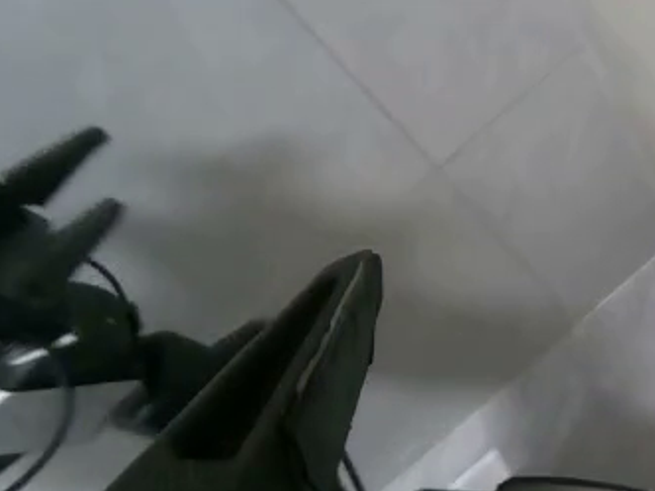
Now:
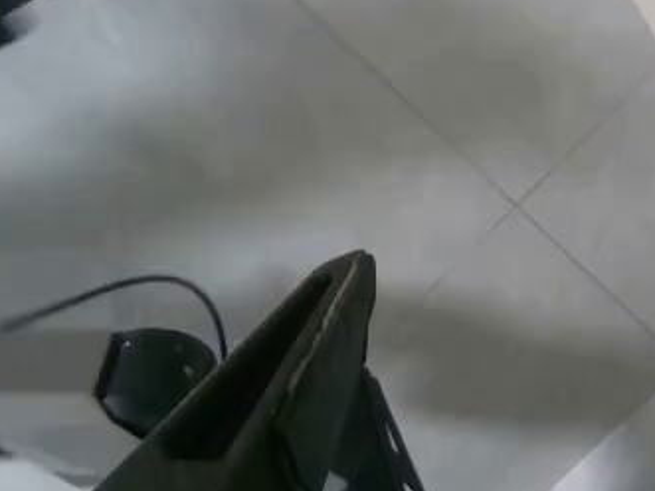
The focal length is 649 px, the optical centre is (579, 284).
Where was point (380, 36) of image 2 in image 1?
out of view
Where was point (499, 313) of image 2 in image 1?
[413, 269]
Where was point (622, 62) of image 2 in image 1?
[548, 45]
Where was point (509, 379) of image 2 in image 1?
[416, 331]
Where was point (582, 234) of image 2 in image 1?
[497, 200]
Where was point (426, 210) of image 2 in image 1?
[352, 166]
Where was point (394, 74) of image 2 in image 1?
[335, 34]
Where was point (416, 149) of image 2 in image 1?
[349, 107]
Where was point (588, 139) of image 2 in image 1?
[511, 112]
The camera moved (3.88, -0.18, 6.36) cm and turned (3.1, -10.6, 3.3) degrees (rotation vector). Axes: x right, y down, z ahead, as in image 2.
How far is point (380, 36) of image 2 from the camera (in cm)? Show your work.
Same point in image 1: out of view, so can't triangulate
Estimated depth ≈ 51.8 cm
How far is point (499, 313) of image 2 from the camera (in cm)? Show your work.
Same point in image 1: (413, 269)
Lens distortion: small
Without the rotation = (413, 269) rotated by (-3.1, 10.6, -3.3) degrees = (537, 310)
Shift in x = 537 − 499 = 38 px
Pixels from centre = 537 − 579 = -42 px
Depth = (focal length × move right − pixels from centre × move ahead) ÷ shift = (649 × 3.88 − (-42) × 6.36) ÷ 38 = (2518.12 − (-267.12)) ÷ 38 = 2785.24 ÷ 38 = 73.3 cm
